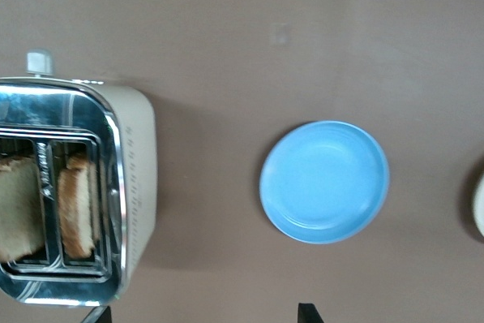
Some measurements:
- If horizontal pixel positions are counted from the image's right edge, is the toaster's value smaller or larger than the gripper's? Answer in JSON.
- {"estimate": "larger"}
- After a vertical cut through the gripper's center, which piece, left or right, should I keep to hold on to the toaster? Answer in JSON.
- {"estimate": "left"}
- Turning the image 90 degrees clockwise, in which half would the blue plate seen at (324,185) land, top or bottom? Answer in JSON.
- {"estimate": "bottom"}
